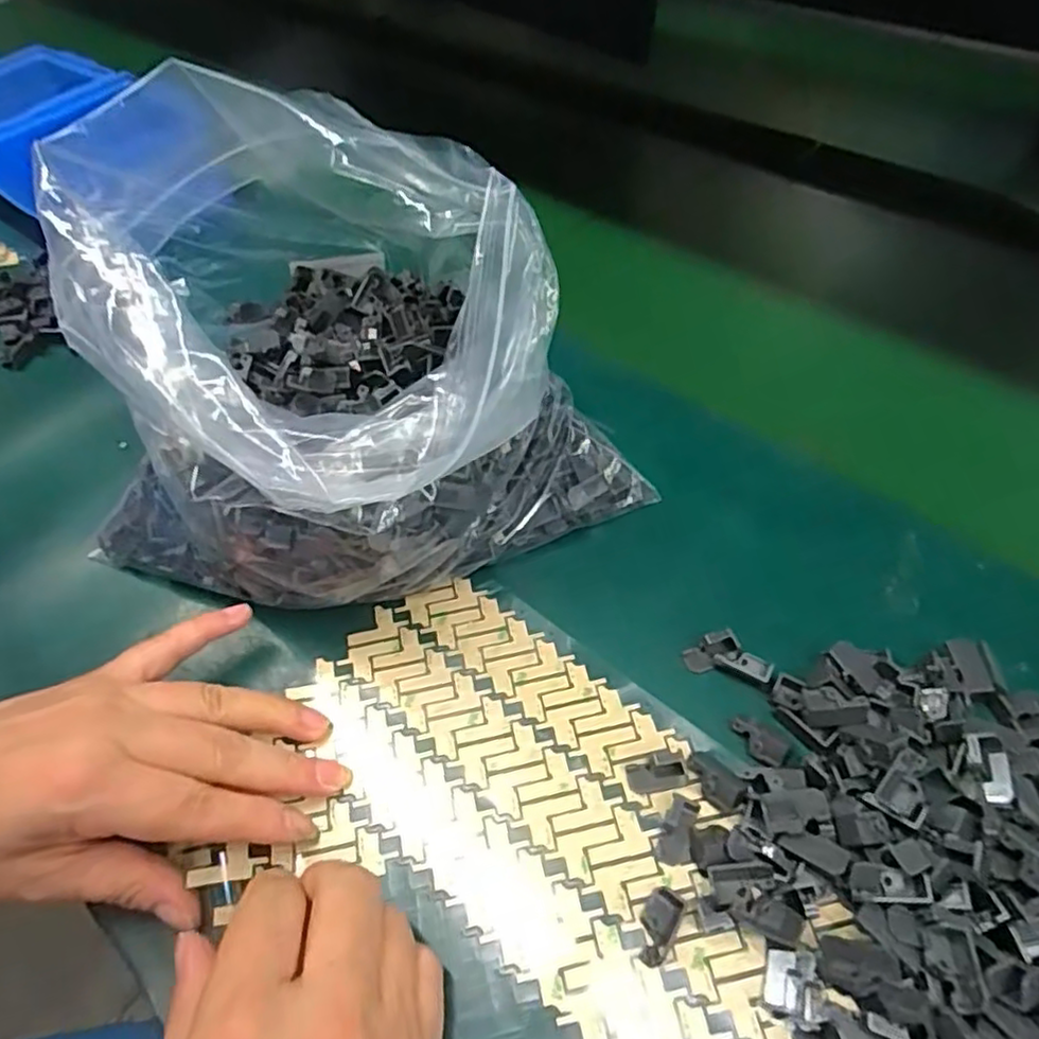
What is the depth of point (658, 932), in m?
0.226
